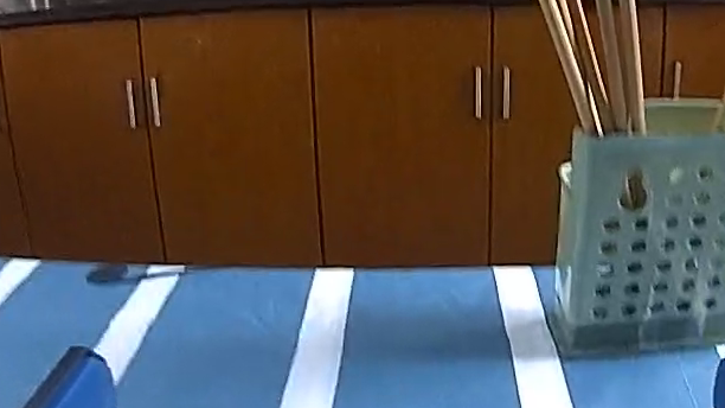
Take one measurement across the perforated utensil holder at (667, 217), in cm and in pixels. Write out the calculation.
Actual size ~ 15.8 cm
Edges: (666, 348), (679, 99)
Size in pixels = sqrt((679 - 666)**2 + (348 - 99)**2) = 249 px
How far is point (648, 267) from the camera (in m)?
0.414
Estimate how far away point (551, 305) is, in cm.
49.4
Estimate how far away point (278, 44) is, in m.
1.522
